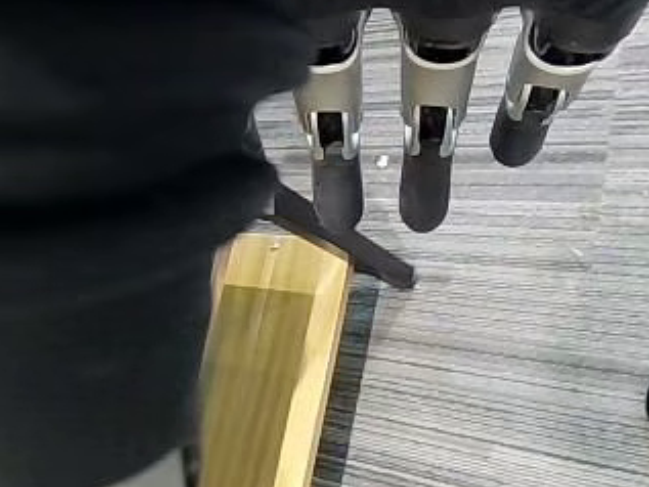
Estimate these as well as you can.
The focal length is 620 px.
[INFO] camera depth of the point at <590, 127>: 582 millimeters
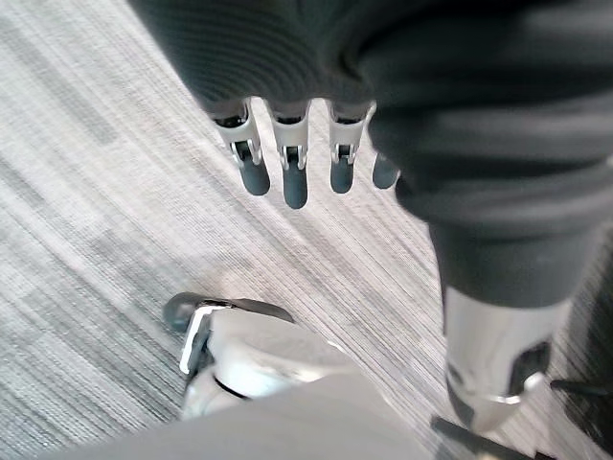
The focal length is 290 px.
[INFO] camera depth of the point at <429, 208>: 58 millimeters
